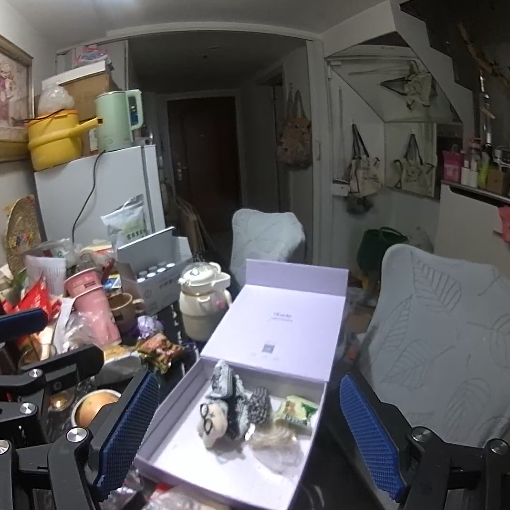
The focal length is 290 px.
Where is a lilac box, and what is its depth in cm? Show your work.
Location: (277, 335)
Edges: (197, 361), (323, 403)
Apparent span = √((323 - 197)² + (403 - 361)²) = 133 px
Actual span ≈ 22.7 cm
Depth = focal length × actual span / apparent span = 290 × 22.7 / 133 = 49.5 cm
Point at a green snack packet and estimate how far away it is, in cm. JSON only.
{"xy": [296, 411], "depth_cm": 42.9}
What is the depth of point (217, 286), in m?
0.59
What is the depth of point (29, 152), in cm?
84.5
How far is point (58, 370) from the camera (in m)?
0.12
